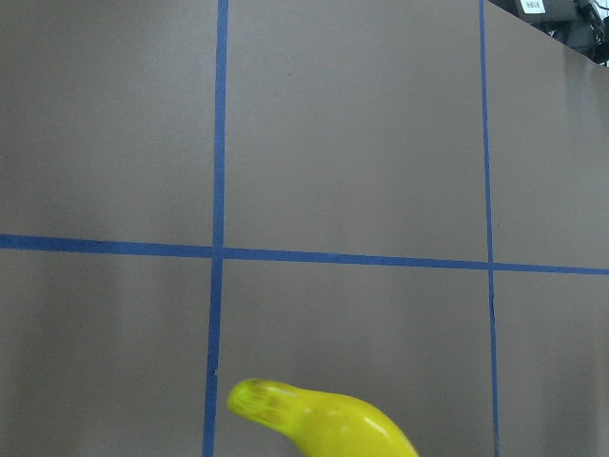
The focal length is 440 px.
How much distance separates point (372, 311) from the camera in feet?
1.580

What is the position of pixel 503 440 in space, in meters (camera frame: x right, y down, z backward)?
(0.264, 0.278, -0.584)

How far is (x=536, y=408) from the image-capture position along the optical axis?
63.0cm

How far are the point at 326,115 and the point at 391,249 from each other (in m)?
0.167

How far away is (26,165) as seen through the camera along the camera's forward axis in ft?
1.042

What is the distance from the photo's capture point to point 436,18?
587 millimetres

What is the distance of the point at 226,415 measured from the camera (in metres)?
0.382

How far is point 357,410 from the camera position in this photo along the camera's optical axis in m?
0.190

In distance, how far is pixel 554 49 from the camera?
0.753 metres

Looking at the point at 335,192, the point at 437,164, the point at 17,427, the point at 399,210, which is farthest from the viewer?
the point at 437,164

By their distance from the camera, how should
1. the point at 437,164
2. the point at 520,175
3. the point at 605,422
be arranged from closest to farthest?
the point at 437,164 → the point at 520,175 → the point at 605,422

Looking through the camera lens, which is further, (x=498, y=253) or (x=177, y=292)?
(x=498, y=253)

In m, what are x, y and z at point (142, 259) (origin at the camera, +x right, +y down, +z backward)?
(-0.130, 0.023, -0.356)

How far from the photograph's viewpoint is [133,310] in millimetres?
348

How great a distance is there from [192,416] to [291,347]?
4.22 inches

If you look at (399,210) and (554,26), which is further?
(554,26)

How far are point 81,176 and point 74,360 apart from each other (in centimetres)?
13.7

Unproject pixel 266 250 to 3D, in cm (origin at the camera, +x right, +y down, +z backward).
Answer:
(-3.5, 1.9, -41.8)

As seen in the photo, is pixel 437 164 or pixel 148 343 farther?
pixel 437 164

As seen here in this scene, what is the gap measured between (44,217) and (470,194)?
1.624 ft

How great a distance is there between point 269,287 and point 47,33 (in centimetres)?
27.2

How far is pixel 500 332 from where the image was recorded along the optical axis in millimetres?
601

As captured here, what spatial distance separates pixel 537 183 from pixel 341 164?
0.383 metres
